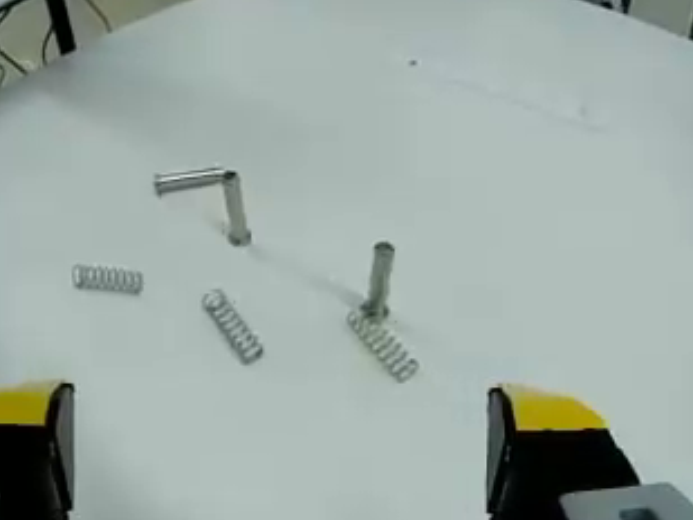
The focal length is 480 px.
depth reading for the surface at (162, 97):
48.6 cm
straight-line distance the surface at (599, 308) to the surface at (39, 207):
45.5 cm
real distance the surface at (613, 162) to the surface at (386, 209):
25.3 cm
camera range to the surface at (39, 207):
35.0 cm
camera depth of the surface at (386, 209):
36.6 cm
